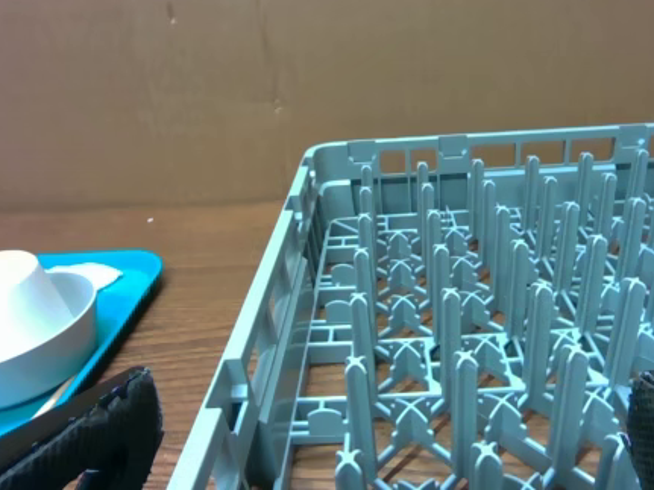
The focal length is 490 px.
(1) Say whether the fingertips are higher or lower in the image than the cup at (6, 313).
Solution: lower
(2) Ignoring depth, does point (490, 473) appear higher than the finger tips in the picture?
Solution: no
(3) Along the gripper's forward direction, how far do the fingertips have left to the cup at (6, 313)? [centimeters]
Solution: 19.7 cm
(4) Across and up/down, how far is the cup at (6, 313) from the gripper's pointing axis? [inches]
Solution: 10.2 in to the left, 4.9 in down
